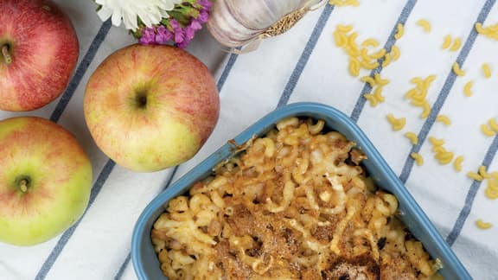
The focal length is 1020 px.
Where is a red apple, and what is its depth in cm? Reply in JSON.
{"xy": [150, 107], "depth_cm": 57.3}
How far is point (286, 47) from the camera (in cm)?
63.3
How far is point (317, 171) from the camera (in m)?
0.594
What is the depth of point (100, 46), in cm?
63.5
